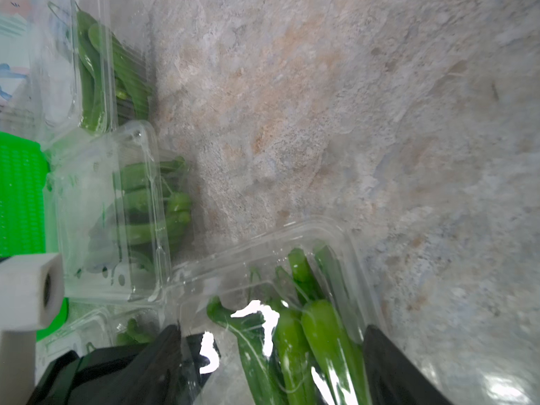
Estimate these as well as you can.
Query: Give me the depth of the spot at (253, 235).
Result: Maybe 7.8 inches.
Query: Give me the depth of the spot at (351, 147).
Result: Maybe 6.1 inches.
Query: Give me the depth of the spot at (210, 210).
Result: Maybe 8.8 inches.
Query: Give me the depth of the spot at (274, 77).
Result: Maybe 7.3 inches.
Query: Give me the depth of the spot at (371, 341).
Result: Maybe 3.4 inches.
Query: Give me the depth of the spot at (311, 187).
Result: Maybe 6.7 inches.
